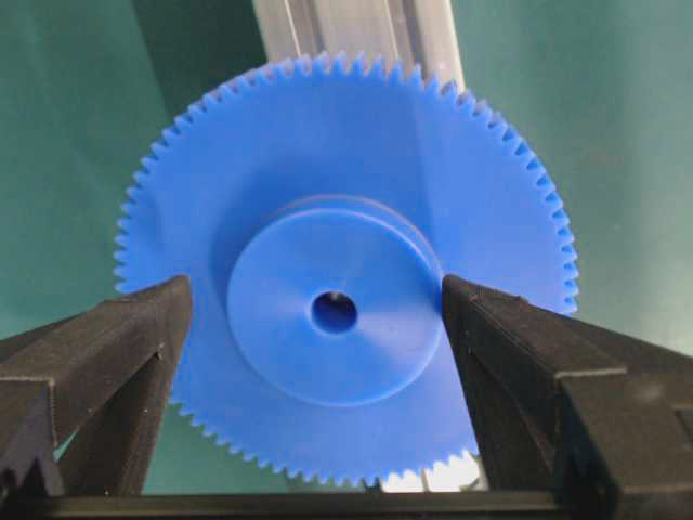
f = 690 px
Tell me the distance between the camera and the spot at 49,269. [centimeters]
30.2 cm
What depth would a depth sensor at the camera report for the spot at 593,208 (centimeters)?
26.8 cm
The spot at 507,334 is how far from the camera (centimeters)?
11.8 cm
If you measured from the camera, would the spot at 671,225 or the spot at 324,309 be closer?
The spot at 324,309
Along the viewing direction, how far away is the spot at 191,191 (centimeters)?
17.8 cm
What's the z-distance of the spot at 468,261 from the camera (centimeters)?
17.8 cm
